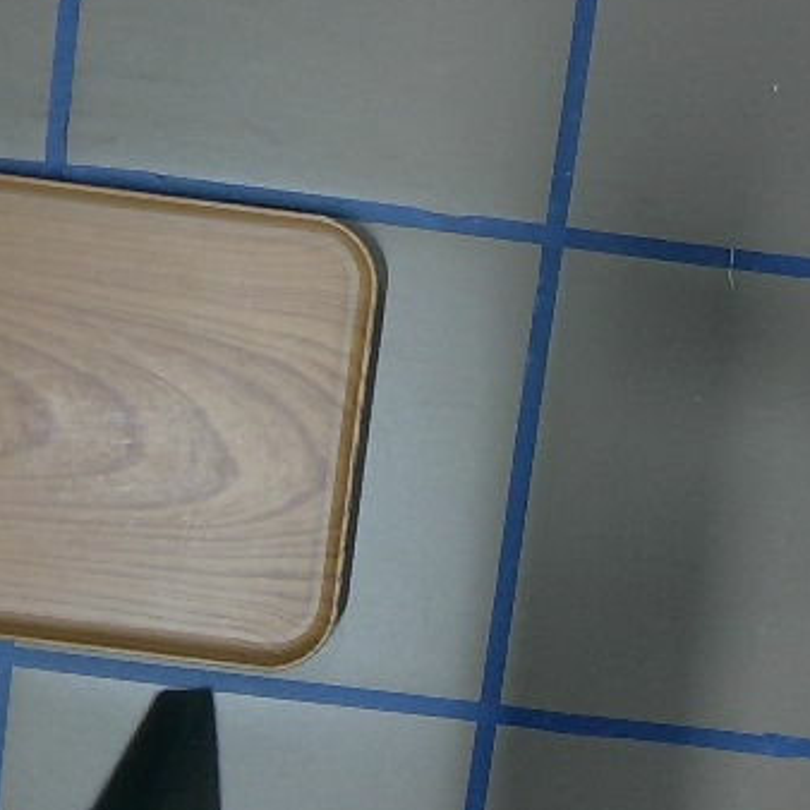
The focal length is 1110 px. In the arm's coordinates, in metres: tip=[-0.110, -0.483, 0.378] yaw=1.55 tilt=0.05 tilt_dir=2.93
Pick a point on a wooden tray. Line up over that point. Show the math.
Wooden tray: pixel (49, 410)
Where the gripper would land: (481, 382)
Gap right in the image ≈ -0.210 m
Gap up in the image ≈ -0.011 m
Image right, in the arm's axes = (cos(yaw), sin(yaw)) = (cos(1.55), sin(1.55)) = (0.021, 1.000)
Image up, in the arm's axes = (-sin(yaw), cos(yaw)) = (-1.000, 0.021)
Move = gap right × image right + gap up × image up = -0.210 × (0.021, 1.000) + (-0.011) × (-1.000, 0.021) = (0.007, -0.210) m
Target = tip + move = (-0.110, -0.483) + (0.007, -0.210) = (-0.103, -0.693) m
Distance to move = √(0.007² + (-0.210)²) = 0.210 m
Lined up to begin with (within 0.02 m)? 0.210 ≥ 0.02, so no
